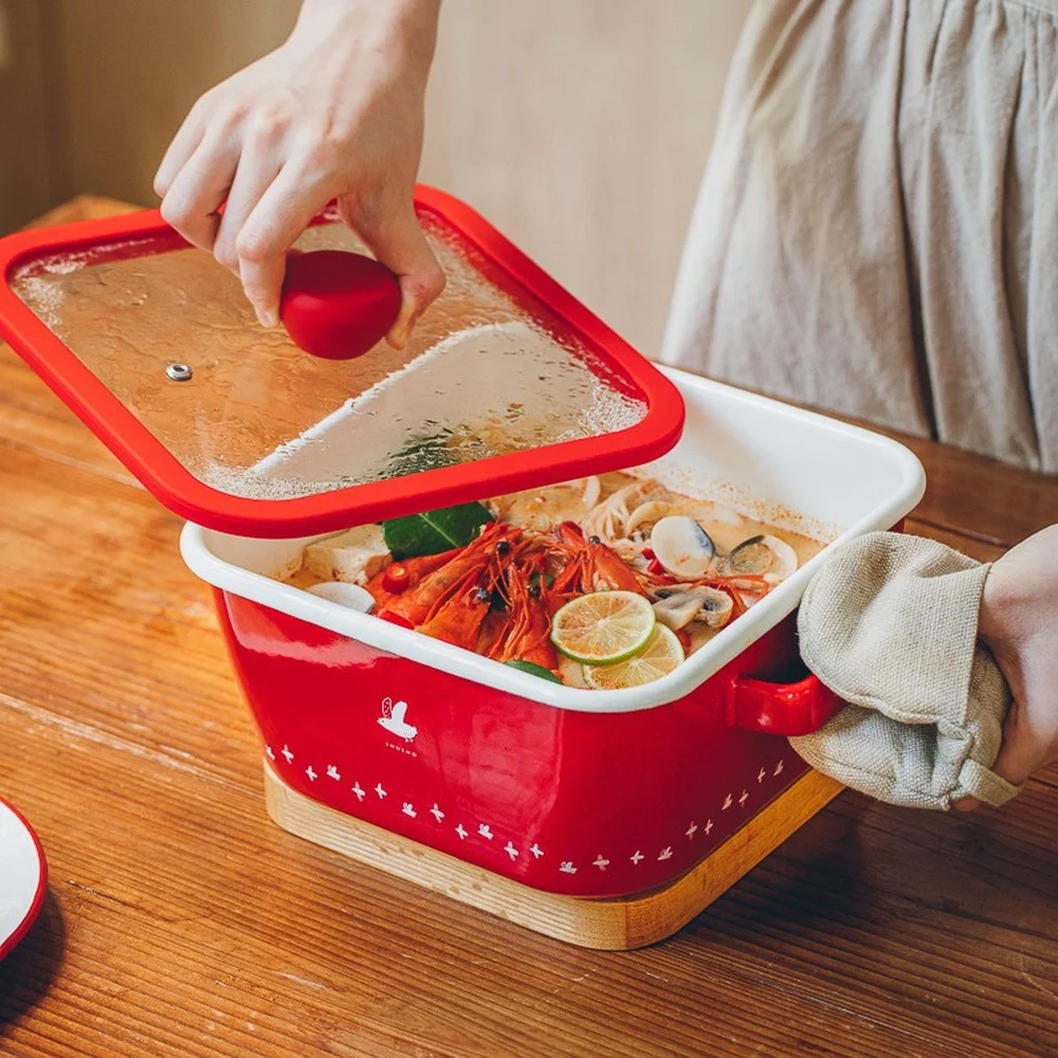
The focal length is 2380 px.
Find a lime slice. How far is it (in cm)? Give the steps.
Location: (603, 626)
Endpoints: (551, 636), (654, 618)
Size in pixels = √((654 − 551)² + (636 − 618)²) = 105 px
Actual size ≈ 4.3 cm
Distance = focal length × actual size ÷ size in pixels = 2380 × 4.3 ÷ 105 = 97.5 cm
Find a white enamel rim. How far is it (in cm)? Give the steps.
Location: (550, 690)
Endpoints: (196, 573), (915, 505)
Size in pixels = √((915 − 196)² + (573 − 505)²) = 722 px
Actual size ≈ 28.4 cm
Distance = focal length × actual size ÷ size in pixels = 2380 × 28.4 ÷ 722 = 93.6 cm
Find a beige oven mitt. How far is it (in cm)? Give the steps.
Location: (905, 674)
Endpoints: (873, 534), (934, 807)
Size in pixels = √((934 − 873)² + (807 − 534)²) = 280 px
Actual size ≈ 11.0 cm
Distance = focal length × actual size ÷ size in pixels = 2380 × 11.0 ÷ 280 = 93.5 cm
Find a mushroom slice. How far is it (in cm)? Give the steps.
Location: (693, 607)
Endpoints: (654, 606), (733, 607)
Size in pixels = √((733 − 654)² + (607 − 606)²) = 79 px
Actual size ≈ 3.4 cm
Distance = focal length × actual size ÷ size in pixels = 2380 × 3.4 ÷ 79 = 102.4 cm
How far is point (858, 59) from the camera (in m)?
1.280
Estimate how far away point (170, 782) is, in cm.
105.4
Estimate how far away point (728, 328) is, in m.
1.362
